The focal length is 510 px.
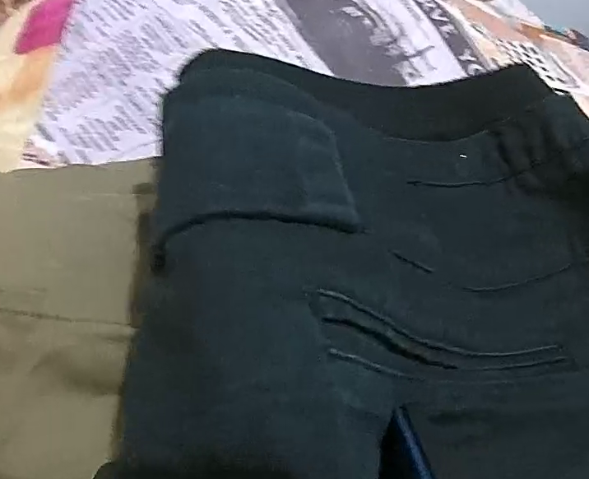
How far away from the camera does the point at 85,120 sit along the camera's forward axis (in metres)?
0.230

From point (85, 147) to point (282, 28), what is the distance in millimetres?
142

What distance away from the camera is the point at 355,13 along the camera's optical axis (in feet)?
1.051

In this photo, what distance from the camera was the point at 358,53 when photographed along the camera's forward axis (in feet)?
0.996

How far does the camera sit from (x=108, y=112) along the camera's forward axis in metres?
0.235

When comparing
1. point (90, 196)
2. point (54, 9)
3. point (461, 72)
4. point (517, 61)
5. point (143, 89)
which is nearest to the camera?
point (90, 196)

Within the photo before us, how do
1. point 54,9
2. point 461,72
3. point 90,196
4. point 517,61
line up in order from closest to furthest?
point 90,196 < point 54,9 < point 461,72 < point 517,61

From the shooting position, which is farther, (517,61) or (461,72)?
(517,61)

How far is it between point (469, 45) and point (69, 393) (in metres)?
0.356

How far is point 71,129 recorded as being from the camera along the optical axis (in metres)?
0.227

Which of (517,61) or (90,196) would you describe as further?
(517,61)

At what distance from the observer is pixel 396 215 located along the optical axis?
17.8cm

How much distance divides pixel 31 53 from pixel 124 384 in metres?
0.250

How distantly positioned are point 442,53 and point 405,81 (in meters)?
0.055

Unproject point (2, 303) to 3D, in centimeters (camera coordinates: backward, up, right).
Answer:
(-11.2, -1.5, -7.4)

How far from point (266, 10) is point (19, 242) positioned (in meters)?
0.230

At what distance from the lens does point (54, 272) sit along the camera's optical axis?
0.408ft

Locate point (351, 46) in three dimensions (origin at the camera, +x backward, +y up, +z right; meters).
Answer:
(-0.304, 0.123, 0.036)

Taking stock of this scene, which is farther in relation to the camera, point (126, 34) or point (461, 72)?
point (461, 72)

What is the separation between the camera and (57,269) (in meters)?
0.125

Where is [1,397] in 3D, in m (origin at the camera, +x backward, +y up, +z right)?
(-0.100, -0.035, -0.069)

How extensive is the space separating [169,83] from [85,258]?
145 millimetres

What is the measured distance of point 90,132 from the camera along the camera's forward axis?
0.227 metres
